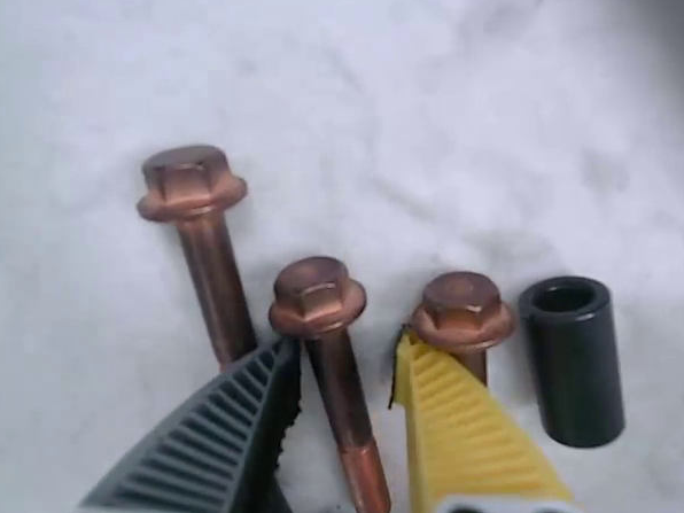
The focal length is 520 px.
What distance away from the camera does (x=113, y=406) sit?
0.137m

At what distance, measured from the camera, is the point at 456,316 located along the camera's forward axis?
0.100 meters

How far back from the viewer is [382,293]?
121 mm

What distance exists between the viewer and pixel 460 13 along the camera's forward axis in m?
0.099

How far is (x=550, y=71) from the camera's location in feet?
0.334

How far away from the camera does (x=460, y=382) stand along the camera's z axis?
10.2cm

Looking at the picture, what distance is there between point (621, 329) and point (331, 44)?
0.092m

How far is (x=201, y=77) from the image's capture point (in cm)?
10.5

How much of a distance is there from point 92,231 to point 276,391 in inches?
2.22

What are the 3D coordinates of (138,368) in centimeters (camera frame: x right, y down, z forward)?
(-5.2, 2.9, 13.2)

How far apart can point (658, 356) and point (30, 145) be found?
0.495 ft

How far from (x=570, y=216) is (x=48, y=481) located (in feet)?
0.518

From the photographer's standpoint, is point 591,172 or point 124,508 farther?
point 591,172

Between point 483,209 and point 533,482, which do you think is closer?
point 533,482

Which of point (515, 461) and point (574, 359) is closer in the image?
point (515, 461)

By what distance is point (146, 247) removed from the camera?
119 mm

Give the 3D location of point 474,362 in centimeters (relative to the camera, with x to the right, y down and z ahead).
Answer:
(2.8, 2.2, 10.8)

